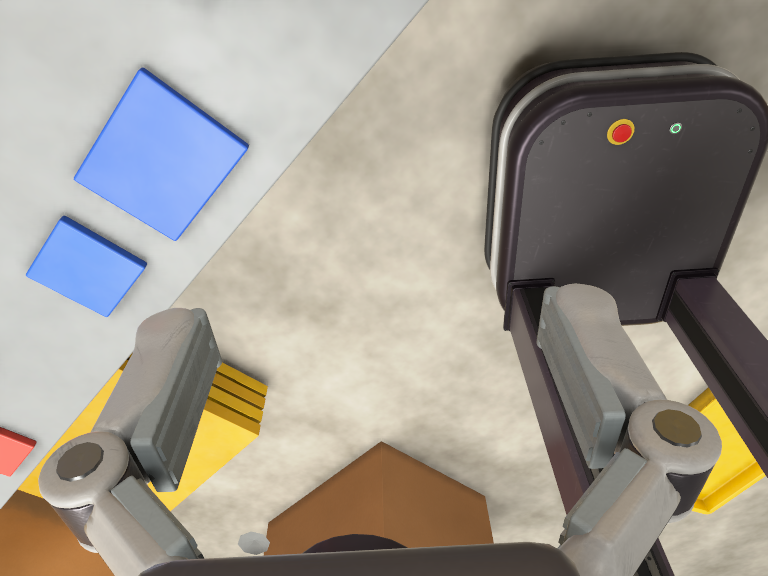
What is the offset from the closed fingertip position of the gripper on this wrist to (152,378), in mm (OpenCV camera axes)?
(-40, 9, -21)

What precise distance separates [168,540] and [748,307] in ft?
6.202

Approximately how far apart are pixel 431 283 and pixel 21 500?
4.899 feet

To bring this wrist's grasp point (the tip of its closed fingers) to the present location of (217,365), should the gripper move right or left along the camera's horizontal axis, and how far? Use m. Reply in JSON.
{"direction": "left", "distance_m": 0.035}

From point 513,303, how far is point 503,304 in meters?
0.044

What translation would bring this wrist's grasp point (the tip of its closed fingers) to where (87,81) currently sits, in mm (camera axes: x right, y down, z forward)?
(-188, -139, 233)

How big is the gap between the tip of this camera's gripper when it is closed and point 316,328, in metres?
1.520

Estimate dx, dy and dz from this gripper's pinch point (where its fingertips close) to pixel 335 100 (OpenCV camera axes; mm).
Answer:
(-30, -131, 244)

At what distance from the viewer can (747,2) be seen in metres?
1.115

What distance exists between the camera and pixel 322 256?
1467 millimetres

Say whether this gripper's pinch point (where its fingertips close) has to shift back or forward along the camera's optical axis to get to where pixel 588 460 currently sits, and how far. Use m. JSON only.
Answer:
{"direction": "back", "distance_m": 0.024}

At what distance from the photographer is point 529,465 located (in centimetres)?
207.1

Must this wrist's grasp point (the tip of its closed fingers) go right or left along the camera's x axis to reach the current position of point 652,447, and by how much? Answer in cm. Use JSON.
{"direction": "right", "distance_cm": 4.1}

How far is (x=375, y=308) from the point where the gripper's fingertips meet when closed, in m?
1.463

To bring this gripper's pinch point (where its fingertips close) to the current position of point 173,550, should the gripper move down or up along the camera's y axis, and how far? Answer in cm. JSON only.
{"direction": "down", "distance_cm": 2.8}

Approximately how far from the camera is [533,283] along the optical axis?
3.900ft

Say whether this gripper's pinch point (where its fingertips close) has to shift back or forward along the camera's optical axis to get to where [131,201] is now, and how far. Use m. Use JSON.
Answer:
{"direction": "forward", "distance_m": 0.277}

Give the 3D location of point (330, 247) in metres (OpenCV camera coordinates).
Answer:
(-0.140, -0.106, 1.451)

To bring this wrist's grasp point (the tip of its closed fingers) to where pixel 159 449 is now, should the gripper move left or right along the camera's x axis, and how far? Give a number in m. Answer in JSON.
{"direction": "left", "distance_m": 0.035}

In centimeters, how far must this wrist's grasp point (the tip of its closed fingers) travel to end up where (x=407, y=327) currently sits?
151.6
